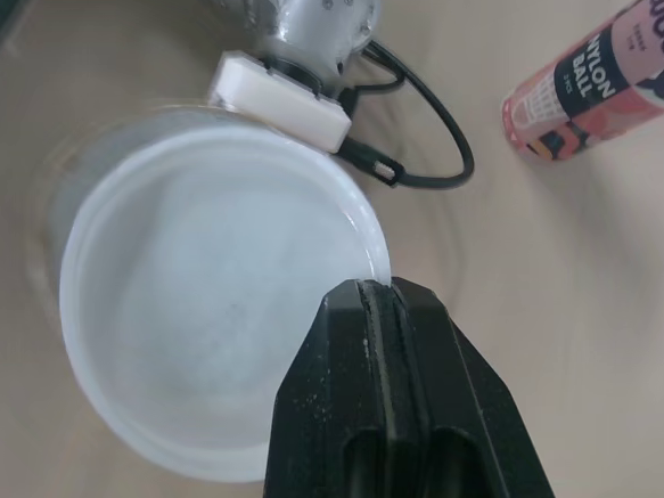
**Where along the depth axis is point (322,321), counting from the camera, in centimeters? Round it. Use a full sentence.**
The estimated depth of point (322,321) from the camera is 7 cm.

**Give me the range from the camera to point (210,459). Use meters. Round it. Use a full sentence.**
In this image, the depth of point (210,459) is roughly 0.10 m.

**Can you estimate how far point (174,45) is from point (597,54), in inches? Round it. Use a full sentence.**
The vector from point (597,54) to point (174,45) has a length of 10 in.

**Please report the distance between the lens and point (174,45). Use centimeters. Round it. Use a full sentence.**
Point (174,45) sits 26 cm from the camera.

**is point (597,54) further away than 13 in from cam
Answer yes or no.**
no

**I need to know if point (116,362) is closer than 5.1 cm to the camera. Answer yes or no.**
no

